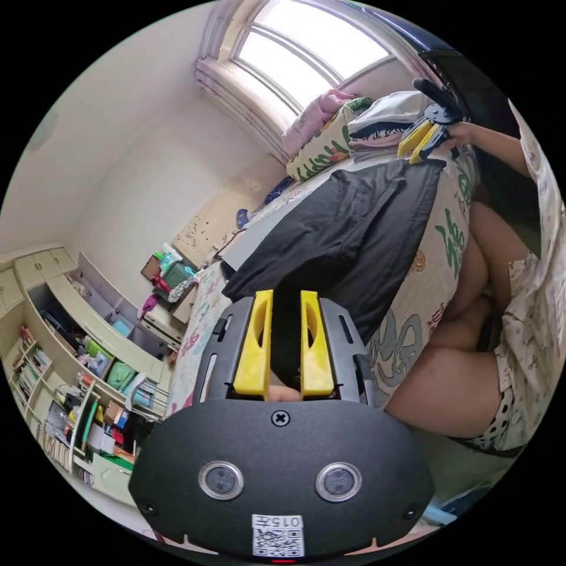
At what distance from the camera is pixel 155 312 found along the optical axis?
2.867 m

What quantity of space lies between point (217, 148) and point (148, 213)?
2.377 metres

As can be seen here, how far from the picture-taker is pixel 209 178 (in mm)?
3336

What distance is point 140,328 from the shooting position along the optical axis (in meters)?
2.714

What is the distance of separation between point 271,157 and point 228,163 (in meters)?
1.129

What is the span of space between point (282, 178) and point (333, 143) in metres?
2.723

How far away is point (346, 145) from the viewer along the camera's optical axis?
1486mm

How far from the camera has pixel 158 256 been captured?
3.146 m

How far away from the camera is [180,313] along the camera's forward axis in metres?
2.957

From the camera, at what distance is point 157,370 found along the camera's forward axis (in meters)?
2.620

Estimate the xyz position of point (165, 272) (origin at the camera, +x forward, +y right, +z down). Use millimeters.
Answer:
(3058, -2631, -376)

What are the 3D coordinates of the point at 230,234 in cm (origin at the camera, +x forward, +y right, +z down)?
(349.5, -126.8, -121.8)

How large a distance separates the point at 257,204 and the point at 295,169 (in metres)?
1.700

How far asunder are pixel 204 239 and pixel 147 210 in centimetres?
176.4

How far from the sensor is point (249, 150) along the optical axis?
3.452 meters

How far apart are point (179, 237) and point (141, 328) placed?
2.269m

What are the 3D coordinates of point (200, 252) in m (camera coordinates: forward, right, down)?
(3.645, -2.087, -0.884)

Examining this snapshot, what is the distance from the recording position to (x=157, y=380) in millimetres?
2434
